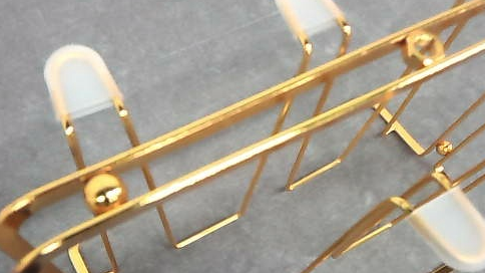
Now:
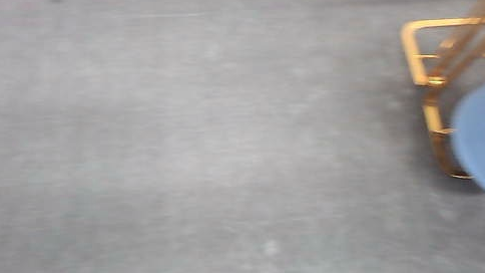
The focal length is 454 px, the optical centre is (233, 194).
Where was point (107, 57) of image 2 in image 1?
out of view
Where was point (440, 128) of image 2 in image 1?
out of view
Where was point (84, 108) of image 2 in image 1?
out of view
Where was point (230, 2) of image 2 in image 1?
out of view
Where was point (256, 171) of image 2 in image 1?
out of view
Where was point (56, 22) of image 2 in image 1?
out of view
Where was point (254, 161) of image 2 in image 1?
out of view
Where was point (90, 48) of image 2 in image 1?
out of view
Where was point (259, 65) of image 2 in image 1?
out of view
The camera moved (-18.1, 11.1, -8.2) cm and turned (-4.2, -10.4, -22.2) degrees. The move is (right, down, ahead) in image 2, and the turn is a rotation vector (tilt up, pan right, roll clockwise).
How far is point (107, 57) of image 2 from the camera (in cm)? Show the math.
Match in image 1: out of view, so can't triangulate
Depth by eye ≈ 34.5 cm
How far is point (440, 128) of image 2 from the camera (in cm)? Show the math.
Match in image 1: out of view, so can't triangulate
Depth by eye ≈ 34.0 cm
